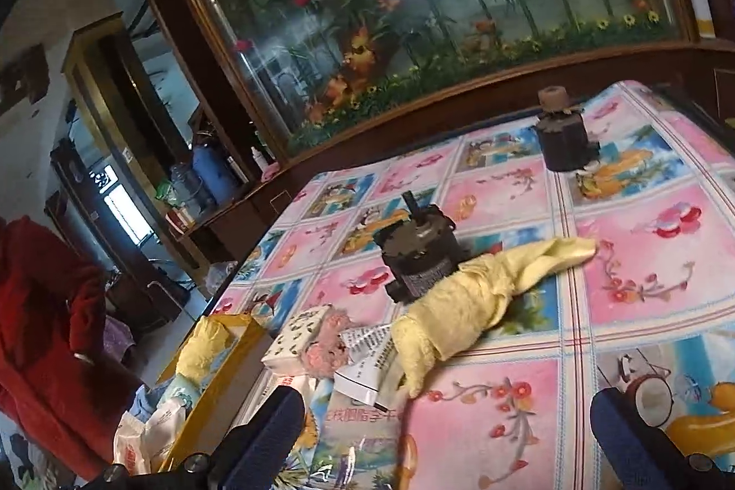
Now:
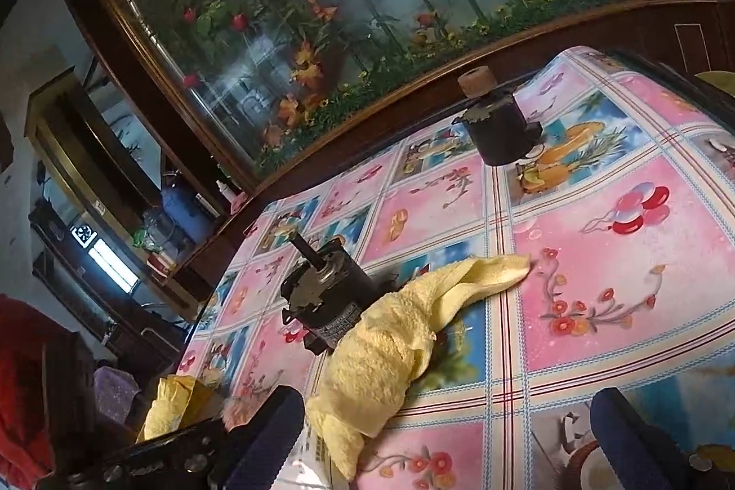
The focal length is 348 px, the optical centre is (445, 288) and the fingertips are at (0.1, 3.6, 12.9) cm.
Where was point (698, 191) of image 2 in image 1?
[722, 213]
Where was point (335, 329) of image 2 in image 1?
[427, 278]
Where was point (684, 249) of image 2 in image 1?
[709, 252]
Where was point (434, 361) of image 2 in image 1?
[510, 313]
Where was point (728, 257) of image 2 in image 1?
out of view
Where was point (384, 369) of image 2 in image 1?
[478, 311]
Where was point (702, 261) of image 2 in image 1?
[722, 261]
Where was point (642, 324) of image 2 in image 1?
[678, 299]
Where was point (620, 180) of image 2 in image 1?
[664, 198]
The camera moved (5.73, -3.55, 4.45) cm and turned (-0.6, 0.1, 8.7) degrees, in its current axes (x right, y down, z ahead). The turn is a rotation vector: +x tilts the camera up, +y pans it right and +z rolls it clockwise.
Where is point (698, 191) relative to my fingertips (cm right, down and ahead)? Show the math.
In image 1: (722, 213)
Lens distortion: too large to triangulate
Depth by eye ≈ 16.0 cm
Right of the camera ≈ 15.1 cm
Down from the camera ≈ -5.7 cm
From the fingertips = (right, down, depth) - fingertips = (15.1, -5.7, 16.0) - (0.1, 3.6, 12.9) = (15.0, -9.3, 3.1) cm
Between the fingers? no
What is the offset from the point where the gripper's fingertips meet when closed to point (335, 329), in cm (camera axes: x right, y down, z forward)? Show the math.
In image 1: (427, 278)
Lens distortion: small
Without the rotation = (427, 278) rotated by (0.6, -0.1, -8.7) degrees = (425, 277)
Parallax in x = 425 - 335 = 90 px
Pixels from centre = 425 - 445 = -20 px
Depth = (focal length × move right - pixels from centre × move ahead) / parallax = (348 × 5.73 - (-20) × 4.45) / 90 = (1994.04 - (-89)) / 90 = 2083.04 / 90 = 23.1 cm
Right of the camera ≈ -7.6 cm
Down from the camera ≈ 2.8 cm
From the fingertips = (right, down, depth) - fingertips = (-7.6, 2.8, 23.1) - (0.1, 3.6, 12.9) = (-7.7, -0.8, 10.2) cm
Between the fingers? no
